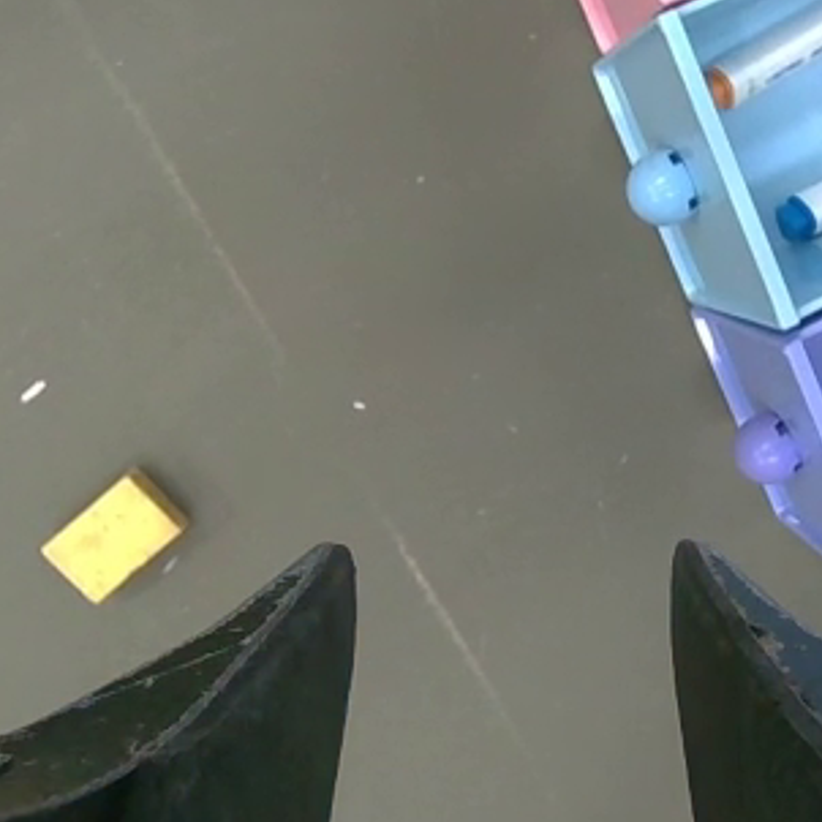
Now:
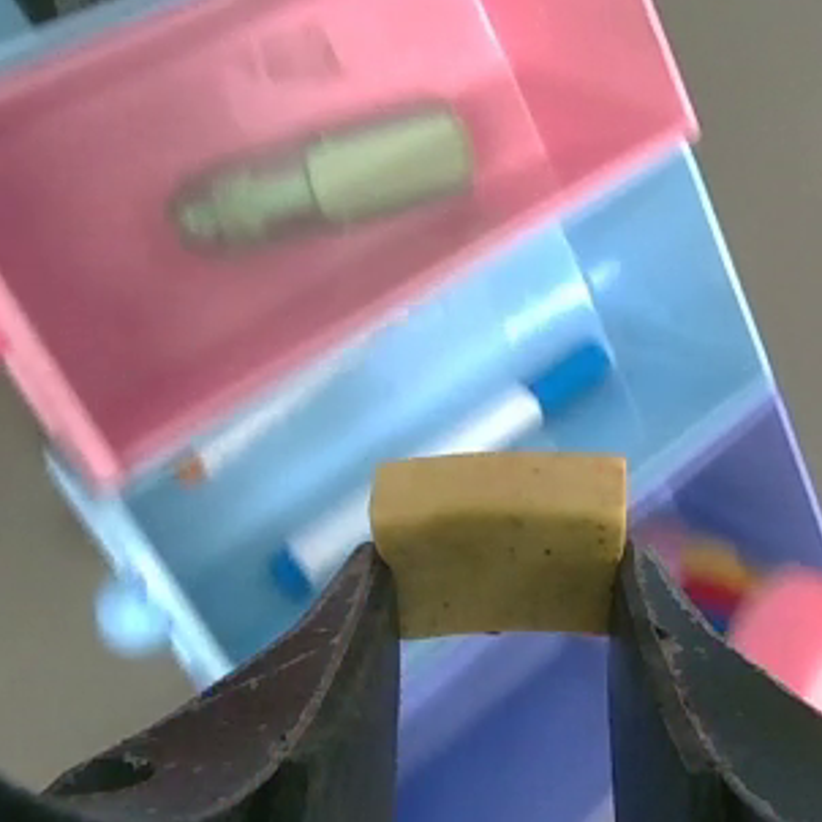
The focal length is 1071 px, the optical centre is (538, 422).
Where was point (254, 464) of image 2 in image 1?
[773, 109]
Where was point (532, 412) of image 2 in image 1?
out of view
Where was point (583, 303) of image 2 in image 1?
out of view
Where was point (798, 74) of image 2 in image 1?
out of view
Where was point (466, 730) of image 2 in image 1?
out of view
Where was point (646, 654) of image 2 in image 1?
on the gripper
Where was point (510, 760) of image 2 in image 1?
out of view
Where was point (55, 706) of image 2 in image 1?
[572, 310]
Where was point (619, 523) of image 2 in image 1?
moved
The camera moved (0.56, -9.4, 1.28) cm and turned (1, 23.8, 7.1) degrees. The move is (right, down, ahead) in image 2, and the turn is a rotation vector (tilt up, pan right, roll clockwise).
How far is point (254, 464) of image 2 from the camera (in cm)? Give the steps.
In image 1: (773, 109)
Lens distortion: small
Without the rotation = (773, 109) rotated by (-1, -23.8, -7.1) degrees = (283, 130)
Shift in y = 130 - 464 = -334 px
Pixels from centre = 130 - 422 = -292 px
Depth = (focal length * move down - pixels from centre * move ahead) / shift = (1071 * (-9.4) - (-292) * 1.28) / (-334) = (-10067.4 - (-373.76)) / (-334) = -9693.64 / (-334) = 29.0 cm
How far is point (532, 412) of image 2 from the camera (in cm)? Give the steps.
In image 1: out of view, so can't triangulate
Depth by eye ~ 32.6 cm
